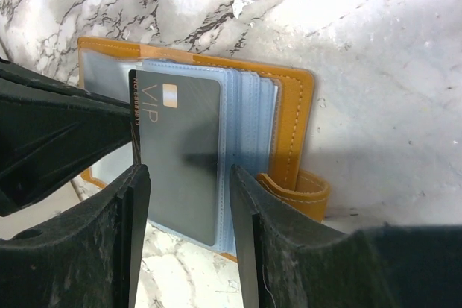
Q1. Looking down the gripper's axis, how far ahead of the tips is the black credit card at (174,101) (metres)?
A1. Along the gripper's pointing direction, the black credit card at (174,101) lies ahead of the fingertips by 0.029 m.

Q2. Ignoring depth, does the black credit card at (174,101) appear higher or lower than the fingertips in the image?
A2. In the image, the black credit card at (174,101) appears higher than the fingertips.

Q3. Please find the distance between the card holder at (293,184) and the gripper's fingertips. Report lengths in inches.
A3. The card holder at (293,184) lies roughly 1.9 in from the fingertips.

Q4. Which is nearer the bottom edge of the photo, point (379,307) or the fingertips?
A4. Point (379,307) is closer to the bottom edge than the fingertips.

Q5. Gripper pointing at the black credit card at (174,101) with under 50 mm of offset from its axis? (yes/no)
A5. Yes

